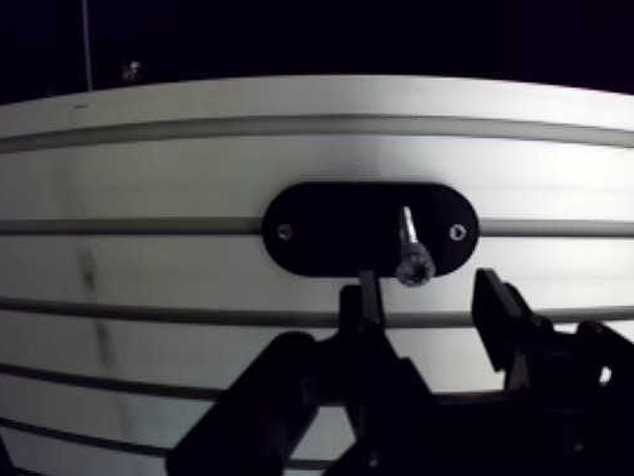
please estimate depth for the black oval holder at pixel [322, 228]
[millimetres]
227

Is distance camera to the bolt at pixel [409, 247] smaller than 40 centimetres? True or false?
True

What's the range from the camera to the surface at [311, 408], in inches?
5.1

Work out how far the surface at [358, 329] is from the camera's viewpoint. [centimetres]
13.4

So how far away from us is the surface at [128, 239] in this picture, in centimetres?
24.9

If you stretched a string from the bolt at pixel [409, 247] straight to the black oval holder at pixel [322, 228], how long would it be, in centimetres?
5.1

